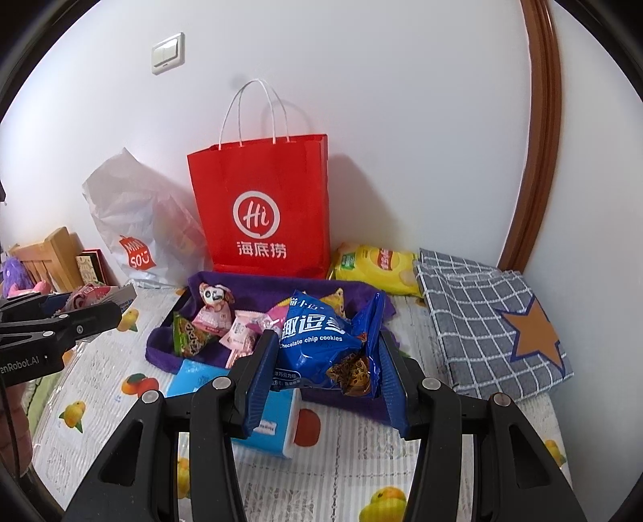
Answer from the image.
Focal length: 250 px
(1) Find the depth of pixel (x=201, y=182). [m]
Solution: 0.353 m.
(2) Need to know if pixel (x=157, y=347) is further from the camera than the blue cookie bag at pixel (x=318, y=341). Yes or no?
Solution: Yes.
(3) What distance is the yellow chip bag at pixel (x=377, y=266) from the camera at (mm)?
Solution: 459 mm.
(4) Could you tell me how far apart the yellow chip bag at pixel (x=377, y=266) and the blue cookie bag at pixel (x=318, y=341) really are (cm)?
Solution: 37.2 cm.
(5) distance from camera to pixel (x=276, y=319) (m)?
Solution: 0.322 m.
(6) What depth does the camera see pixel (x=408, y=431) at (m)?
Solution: 0.062 m.
